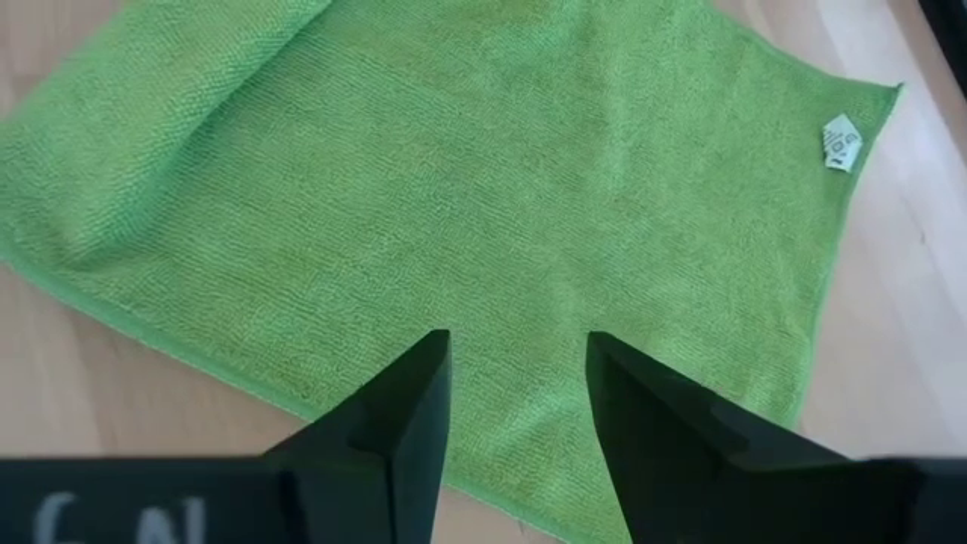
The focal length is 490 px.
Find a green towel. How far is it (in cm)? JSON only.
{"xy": [318, 179], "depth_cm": 20.1}
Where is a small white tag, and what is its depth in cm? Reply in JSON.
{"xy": [840, 135], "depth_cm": 29.1}
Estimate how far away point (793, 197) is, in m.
0.271
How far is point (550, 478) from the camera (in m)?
0.202
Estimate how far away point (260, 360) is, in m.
0.181
